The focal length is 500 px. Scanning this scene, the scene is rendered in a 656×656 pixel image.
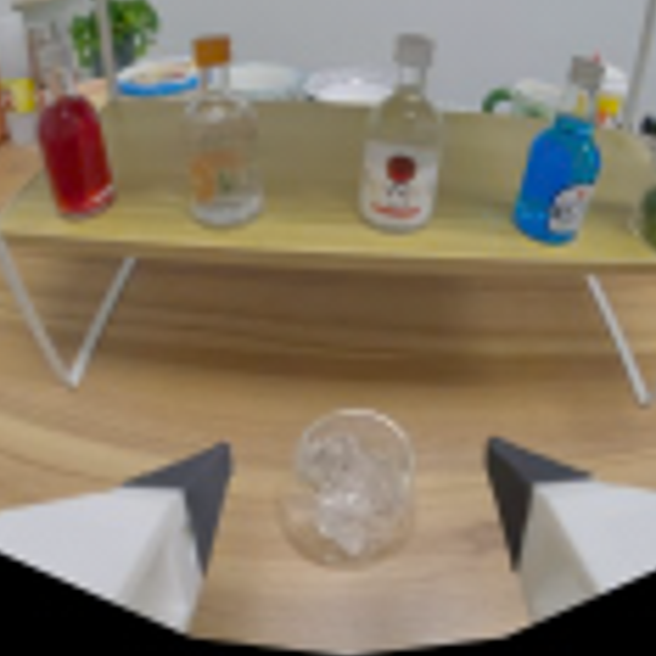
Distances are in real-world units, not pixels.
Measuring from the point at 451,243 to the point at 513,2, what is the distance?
194.7cm

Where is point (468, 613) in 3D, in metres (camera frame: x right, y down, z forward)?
(0.081, 0.185, 0.257)

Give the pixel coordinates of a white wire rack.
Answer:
(103, 322)

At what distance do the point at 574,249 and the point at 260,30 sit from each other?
76.91 inches

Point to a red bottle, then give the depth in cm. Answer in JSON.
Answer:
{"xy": [75, 148], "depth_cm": 22.5}

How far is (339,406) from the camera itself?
0.368m

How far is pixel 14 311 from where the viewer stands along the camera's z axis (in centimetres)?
41.6

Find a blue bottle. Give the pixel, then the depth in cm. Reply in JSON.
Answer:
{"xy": [557, 171], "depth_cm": 21.6}

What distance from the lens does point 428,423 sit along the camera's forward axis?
1.174 feet

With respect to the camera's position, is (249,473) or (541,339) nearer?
(249,473)

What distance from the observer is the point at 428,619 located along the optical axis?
10.11 inches

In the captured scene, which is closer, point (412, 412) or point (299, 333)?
point (412, 412)

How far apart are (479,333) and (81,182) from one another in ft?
1.097

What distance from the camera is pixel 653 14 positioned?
0.277 metres

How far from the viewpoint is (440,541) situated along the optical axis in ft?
0.964

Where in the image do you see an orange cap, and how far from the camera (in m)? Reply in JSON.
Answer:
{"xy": [215, 53], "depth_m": 0.191}

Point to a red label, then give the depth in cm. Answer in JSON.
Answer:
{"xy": [395, 148], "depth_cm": 21.5}

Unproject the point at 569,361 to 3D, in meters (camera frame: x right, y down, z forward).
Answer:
(0.207, 0.038, 0.392)

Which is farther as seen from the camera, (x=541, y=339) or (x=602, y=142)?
(x=541, y=339)

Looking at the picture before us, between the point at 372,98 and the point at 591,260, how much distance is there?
1.500 ft

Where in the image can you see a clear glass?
(350, 484)

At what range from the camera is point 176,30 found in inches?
68.76

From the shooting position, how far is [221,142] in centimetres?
21.2
